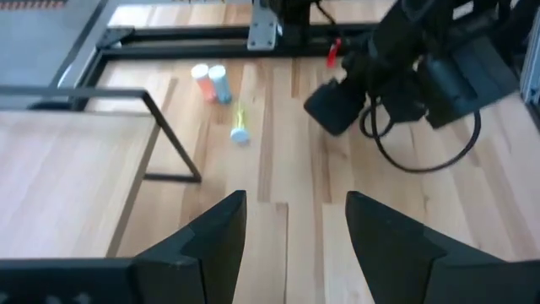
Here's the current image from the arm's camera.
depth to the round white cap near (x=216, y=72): 0.410 m.
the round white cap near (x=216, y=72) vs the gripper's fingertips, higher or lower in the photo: Higher.
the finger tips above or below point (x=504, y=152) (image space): Below.
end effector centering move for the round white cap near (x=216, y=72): Left by 0.095 m and up by 0.032 m.
